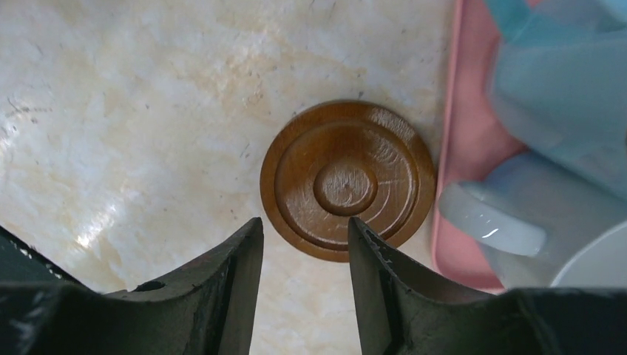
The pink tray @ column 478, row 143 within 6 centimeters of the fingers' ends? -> No
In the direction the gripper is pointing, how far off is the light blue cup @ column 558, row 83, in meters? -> 0.024
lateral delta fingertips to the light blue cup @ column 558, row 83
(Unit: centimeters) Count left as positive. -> -9.6
